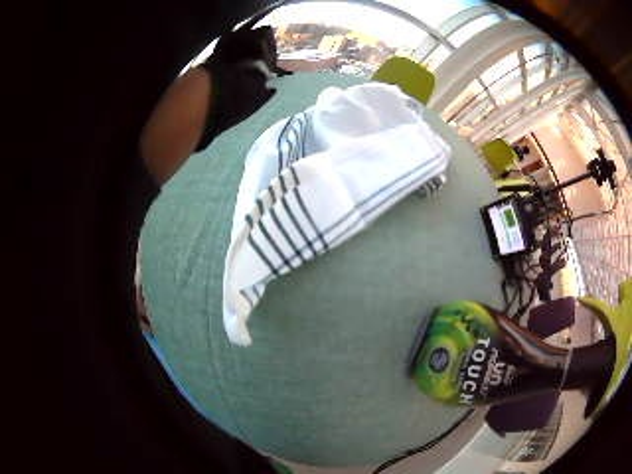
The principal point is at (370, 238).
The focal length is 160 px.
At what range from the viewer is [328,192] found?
0.428ft

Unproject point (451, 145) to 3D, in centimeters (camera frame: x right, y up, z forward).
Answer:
(26.0, 30.3, 42.3)

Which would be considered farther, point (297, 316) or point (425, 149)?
point (425, 149)

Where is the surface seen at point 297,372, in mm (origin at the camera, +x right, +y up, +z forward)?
(-69, -126, 108)

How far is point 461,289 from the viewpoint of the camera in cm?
22.7

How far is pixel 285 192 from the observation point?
102mm

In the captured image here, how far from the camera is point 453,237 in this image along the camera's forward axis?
25.3 centimetres

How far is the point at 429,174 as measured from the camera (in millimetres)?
198

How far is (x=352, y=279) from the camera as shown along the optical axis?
0.529 feet

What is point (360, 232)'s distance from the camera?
18.2 centimetres

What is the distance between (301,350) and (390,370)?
0.340ft

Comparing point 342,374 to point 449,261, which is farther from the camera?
point 449,261

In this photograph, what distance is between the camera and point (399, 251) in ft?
0.647

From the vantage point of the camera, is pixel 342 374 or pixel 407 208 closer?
pixel 342 374

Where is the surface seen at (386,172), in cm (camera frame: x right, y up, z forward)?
(1.7, 7.2, 16.7)

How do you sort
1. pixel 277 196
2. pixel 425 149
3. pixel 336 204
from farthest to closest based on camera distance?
1. pixel 425 149
2. pixel 336 204
3. pixel 277 196

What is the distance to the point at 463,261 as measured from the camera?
0.247 metres

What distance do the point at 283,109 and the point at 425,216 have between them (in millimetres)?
297

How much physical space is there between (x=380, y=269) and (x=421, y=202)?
13.3cm

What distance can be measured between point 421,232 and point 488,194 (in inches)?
16.16

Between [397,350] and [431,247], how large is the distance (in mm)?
145

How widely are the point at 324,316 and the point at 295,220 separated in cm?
9.1

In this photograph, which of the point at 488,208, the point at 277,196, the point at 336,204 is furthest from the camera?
the point at 488,208
